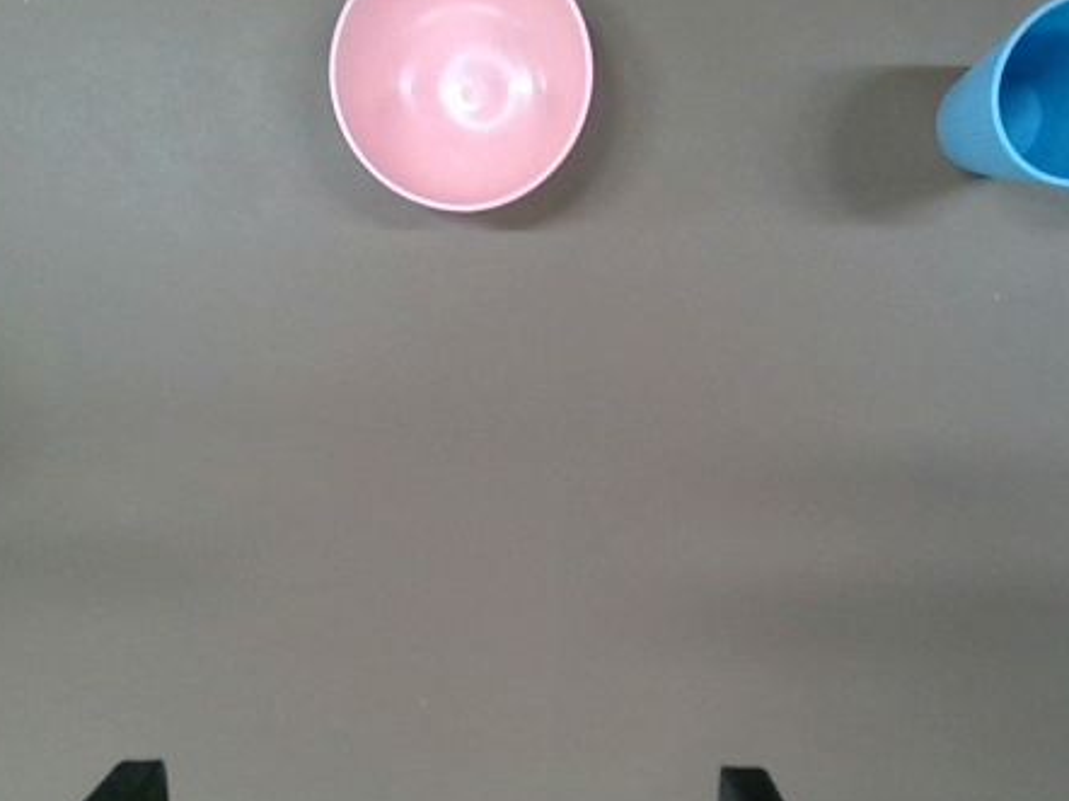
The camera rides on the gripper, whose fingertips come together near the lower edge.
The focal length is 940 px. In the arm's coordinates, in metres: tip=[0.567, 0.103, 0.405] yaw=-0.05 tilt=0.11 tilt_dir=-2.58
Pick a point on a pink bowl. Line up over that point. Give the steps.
Pink bowl: at (463, 56)
Spot straight below the gripper: (549, 425)
Offset right in the image: about -0.047 m
Offset up in the image: about 0.208 m
Image right, in the arm's axes = (cos(yaw), sin(yaw)) = (cos(-0.05), sin(-0.05)) = (0.999, -0.050)
Image up, in the arm's axes = (-sin(yaw), cos(yaw)) = (0.050, 0.999)
Move = offset right * image right + offset up * image up = -0.047 * (0.999, -0.050) + 0.208 * (0.050, 0.999) = (-0.037, 0.210) m
New position = tip + move = (0.567, 0.103) + (-0.037, 0.210) = (0.530, 0.313) m
Length of the move = sqrt((-0.037)^2 + 0.210^2) = 0.213 m
Lined up already (within 0.02 m)? 0.213 >= 0.02, so no
